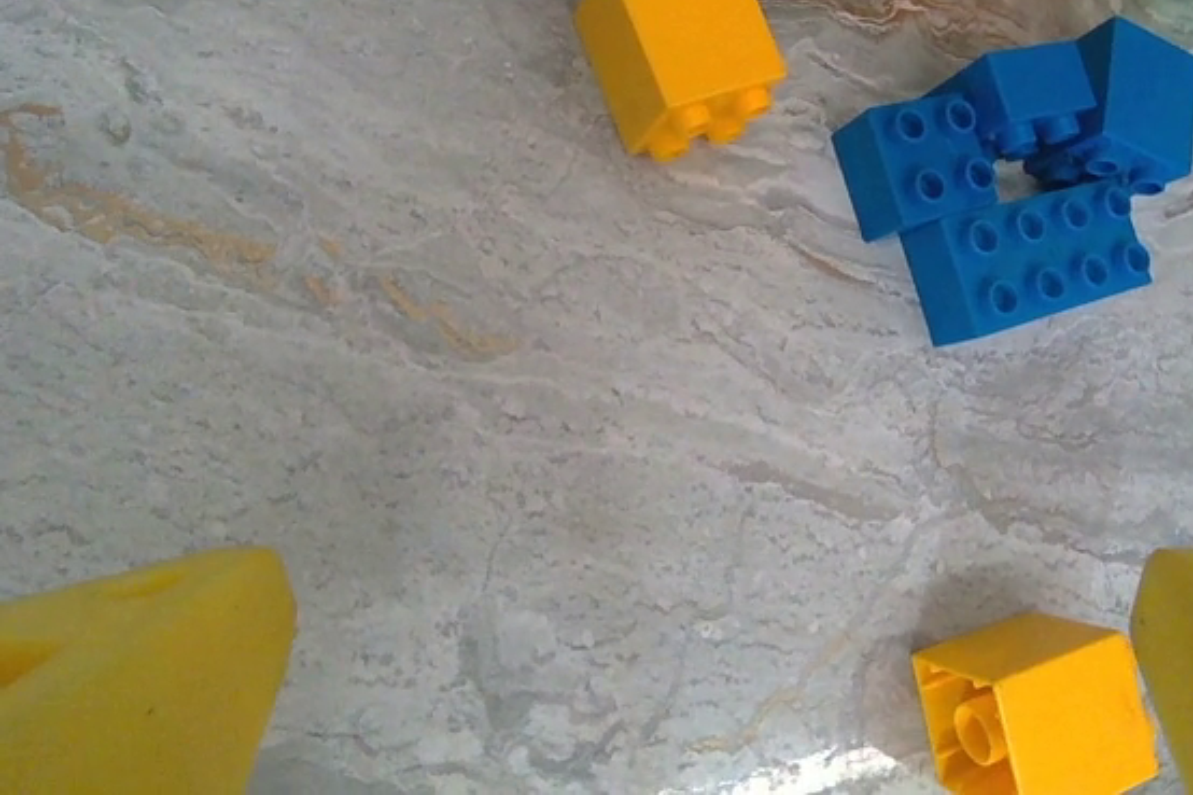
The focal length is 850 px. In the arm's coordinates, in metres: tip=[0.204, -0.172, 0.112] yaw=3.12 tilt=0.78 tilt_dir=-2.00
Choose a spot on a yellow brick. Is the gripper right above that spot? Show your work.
Yellow brick: pixel (1034, 709)
Where the gripper would land: (545, 552)
Offset right in the picture ≈ 0.101 m
Offset up in the picture ≈ -0.033 m
Picture right, in the arm's axes = (cos(yaw), sin(yaw)) = (cos(3.12), sin(3.12)) = (-1.000, 0.022)
Picture up, in the arm's axes = (-sin(yaw), cos(yaw)) = (-0.022, -1.000)
Move = offset right × picture right + offset up × picture up = 0.101 × (-1.000, 0.022) + (-0.033) × (-0.022, -1.000) = (-0.100, 0.035) m
New position = tip + move = (0.204, -0.172) + (-0.100, 0.035) = (0.104, -0.137) m
Length of the move = √((-0.100)² + 0.035²) = 0.106 m
Lined up (within 0.02 m)? 0.106 ≥ 0.02, so no
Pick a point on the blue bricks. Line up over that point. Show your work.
Blue bricks: pixel (1021, 253)
Where the gripper would land: (545, 552)
Offset right in the picture ≈ 0.116 m
Offset up in the picture ≈ 0.074 m
Picture right, in the arm's axes = (cos(yaw), sin(yaw)) = (cos(3.12), sin(3.12)) = (-1.000, 0.022)
Picture up, in the arm's axes = (-sin(yaw), cos(yaw)) = (-0.022, -1.000)
Move = offset right × picture right + offset up × picture up = 0.116 × (-1.000, 0.022) + 0.074 × (-0.022, -1.000) = (-0.118, -0.071) m
New position = tip + move = (0.204, -0.172) + (-0.118, -0.071) = (0.086, -0.243) m
Length of the move = √((-0.118)² + (-0.071)²) = 0.138 m
Lined up before the move (within 0.02 m)? 0.138 ≥ 0.02, so no
